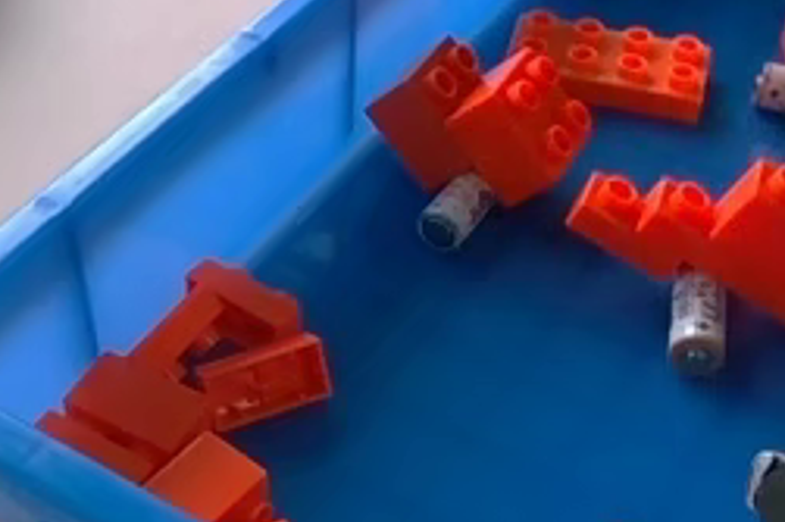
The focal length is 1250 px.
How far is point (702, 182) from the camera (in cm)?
34.2
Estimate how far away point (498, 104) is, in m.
0.309
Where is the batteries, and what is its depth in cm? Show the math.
Position in the image: (702, 323)
Endpoints: (693, 376), (700, 277)
Size in pixels = √((700 - 693)² + (376 - 277)²) = 99 px
Real size ≈ 2.5 cm
Depth = focal length · real size / size in pixels = 1250 · 2.5 / 99 = 31.6 cm
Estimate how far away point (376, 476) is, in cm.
27.7
